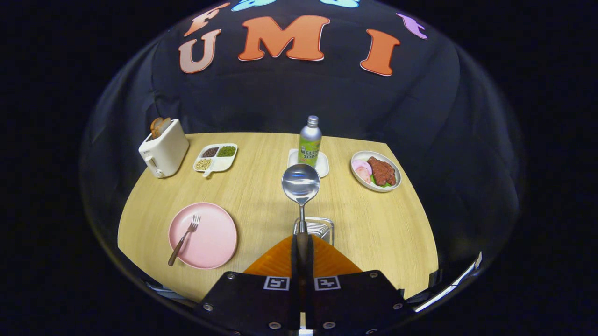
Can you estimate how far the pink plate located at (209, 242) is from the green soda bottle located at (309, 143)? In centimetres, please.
Measured point to point, the green soda bottle located at (309, 143) and the pink plate located at (209, 242) are 39.4 cm apart.

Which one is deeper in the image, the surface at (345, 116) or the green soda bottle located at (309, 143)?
Between the surface at (345, 116) and the green soda bottle located at (309, 143), the one that lies farther from the camera is the surface at (345, 116).

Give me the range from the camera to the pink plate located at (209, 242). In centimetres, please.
The pink plate located at (209, 242) appears at a camera distance of 28.7 cm.

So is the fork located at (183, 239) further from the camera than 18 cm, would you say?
yes

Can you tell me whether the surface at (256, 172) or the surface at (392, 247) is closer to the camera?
In the depth comparison of the surface at (256, 172) and the surface at (392, 247), the closer one is the surface at (392, 247).

